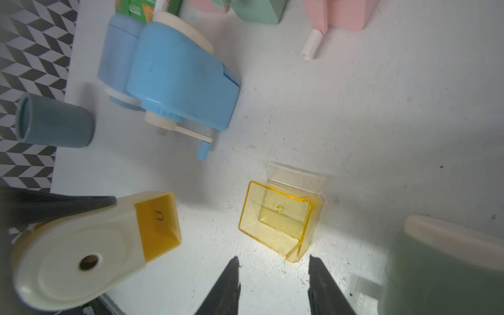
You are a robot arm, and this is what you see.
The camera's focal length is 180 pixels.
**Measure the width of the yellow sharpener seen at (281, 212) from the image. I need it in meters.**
0.072 meters

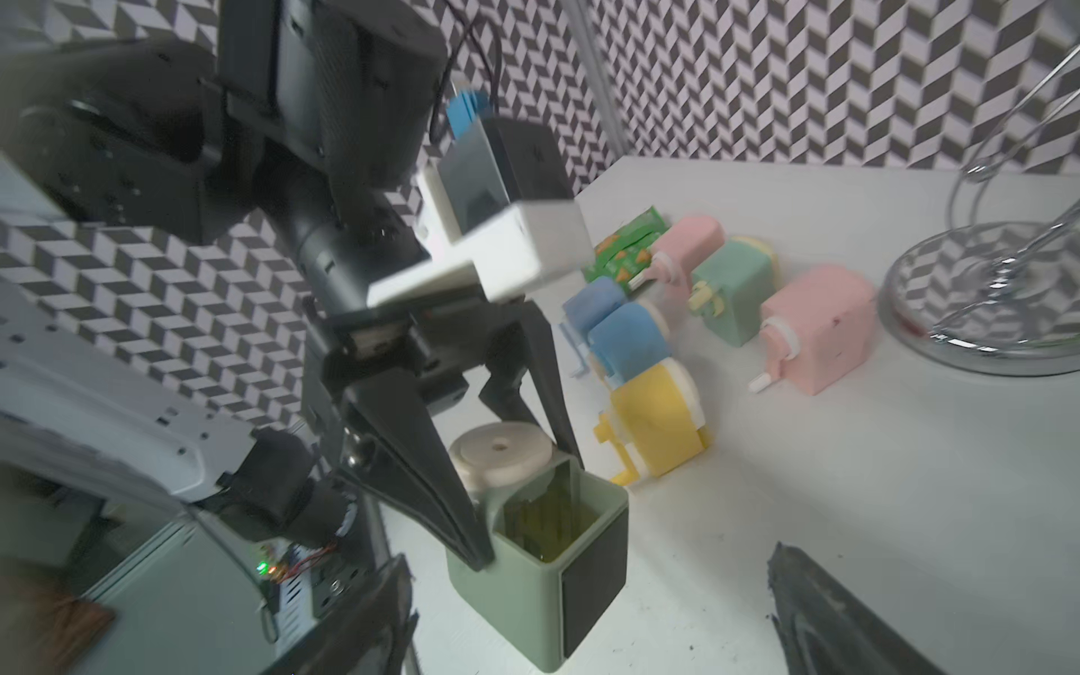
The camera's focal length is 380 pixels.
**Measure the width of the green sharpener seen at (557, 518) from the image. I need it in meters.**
0.065 meters

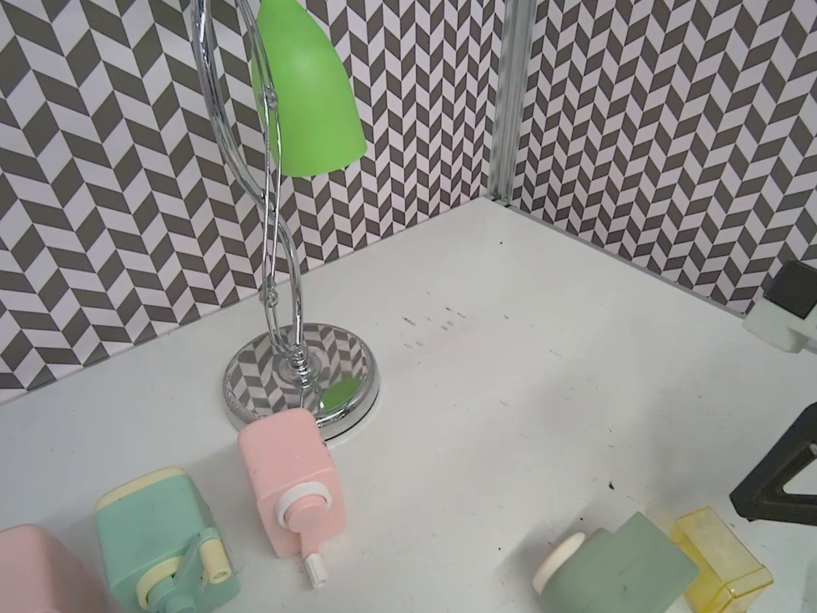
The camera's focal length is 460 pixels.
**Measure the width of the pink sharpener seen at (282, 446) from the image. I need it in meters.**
0.054 meters

